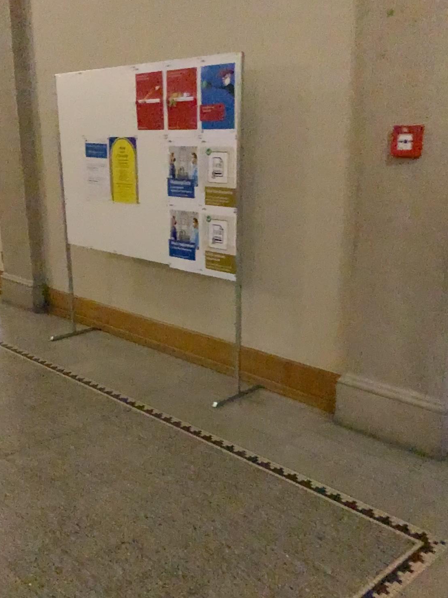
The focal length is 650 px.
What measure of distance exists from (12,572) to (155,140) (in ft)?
8.74

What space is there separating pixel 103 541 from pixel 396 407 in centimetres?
160

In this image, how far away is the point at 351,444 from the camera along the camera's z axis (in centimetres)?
330

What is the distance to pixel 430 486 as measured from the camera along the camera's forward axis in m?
2.88

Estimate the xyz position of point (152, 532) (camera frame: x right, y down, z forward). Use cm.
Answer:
(-28, 93, 254)

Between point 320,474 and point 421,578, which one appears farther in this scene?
point 320,474

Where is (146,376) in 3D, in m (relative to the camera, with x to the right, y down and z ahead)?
(-0.51, 0.51, 4.21)

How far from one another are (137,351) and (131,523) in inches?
85.9

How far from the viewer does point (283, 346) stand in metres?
3.92

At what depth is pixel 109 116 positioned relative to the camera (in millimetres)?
4353

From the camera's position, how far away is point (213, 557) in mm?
2393

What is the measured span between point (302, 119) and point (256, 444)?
175cm

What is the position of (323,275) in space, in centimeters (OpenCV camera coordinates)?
(56, -13, 363)

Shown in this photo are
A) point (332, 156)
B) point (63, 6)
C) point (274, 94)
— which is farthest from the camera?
point (63, 6)

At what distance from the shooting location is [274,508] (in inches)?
107

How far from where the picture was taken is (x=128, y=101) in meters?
4.20

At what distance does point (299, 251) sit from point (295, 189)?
0.35 m

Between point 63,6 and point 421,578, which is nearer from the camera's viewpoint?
point 421,578

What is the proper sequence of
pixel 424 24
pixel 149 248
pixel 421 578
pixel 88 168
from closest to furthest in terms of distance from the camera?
pixel 421 578
pixel 424 24
pixel 149 248
pixel 88 168

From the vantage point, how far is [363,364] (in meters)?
3.40

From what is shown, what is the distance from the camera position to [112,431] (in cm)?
343

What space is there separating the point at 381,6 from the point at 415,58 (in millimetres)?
299
